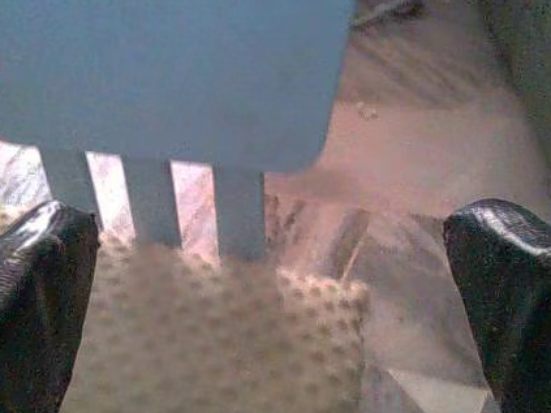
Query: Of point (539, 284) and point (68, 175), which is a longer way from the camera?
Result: My answer is point (68, 175).
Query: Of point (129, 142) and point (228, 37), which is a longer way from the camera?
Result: My answer is point (129, 142).
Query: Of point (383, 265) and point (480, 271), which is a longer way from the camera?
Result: My answer is point (383, 265).
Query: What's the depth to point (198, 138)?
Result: Point (198, 138) sits about 0.448 meters away.
